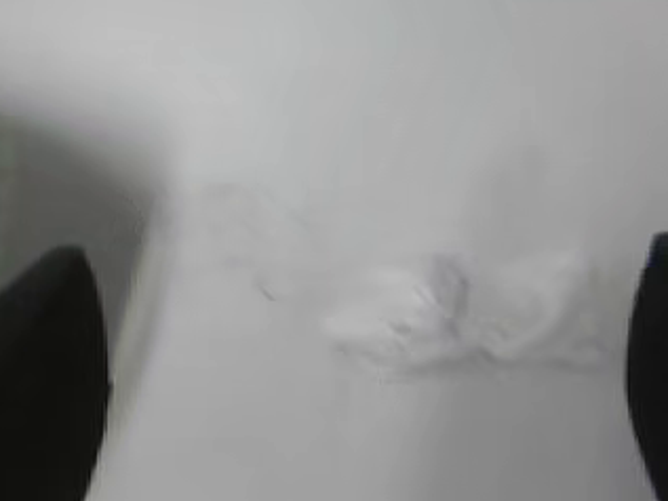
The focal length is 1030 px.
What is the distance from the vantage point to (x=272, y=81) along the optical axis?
1.255 feet

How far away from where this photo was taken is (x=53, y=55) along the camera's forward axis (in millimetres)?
385

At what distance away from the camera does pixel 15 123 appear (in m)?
0.39

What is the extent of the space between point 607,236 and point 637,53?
6.9 cm

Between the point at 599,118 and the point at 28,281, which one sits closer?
the point at 28,281

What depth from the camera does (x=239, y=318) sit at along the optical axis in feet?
1.28

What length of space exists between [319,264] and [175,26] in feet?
0.34

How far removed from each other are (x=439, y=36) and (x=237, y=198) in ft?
0.32

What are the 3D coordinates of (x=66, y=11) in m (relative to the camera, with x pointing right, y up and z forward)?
(-0.100, 0.089, 0.384)

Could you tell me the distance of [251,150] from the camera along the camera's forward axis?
0.39 metres

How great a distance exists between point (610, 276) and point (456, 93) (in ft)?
0.29

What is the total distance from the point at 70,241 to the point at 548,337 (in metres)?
0.18

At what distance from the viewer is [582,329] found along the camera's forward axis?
0.38 m

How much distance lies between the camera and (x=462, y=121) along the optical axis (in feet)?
1.25

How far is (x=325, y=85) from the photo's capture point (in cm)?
38.2

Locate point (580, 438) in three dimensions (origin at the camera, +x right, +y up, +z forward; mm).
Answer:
(90, -68, 388)

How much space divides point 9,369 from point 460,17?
1.008ft

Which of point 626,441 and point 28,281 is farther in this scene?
point 626,441

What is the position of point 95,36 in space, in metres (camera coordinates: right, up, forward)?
(-0.089, 0.080, 0.384)

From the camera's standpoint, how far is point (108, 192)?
15.28 inches

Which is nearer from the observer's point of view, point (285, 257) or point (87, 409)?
point (87, 409)
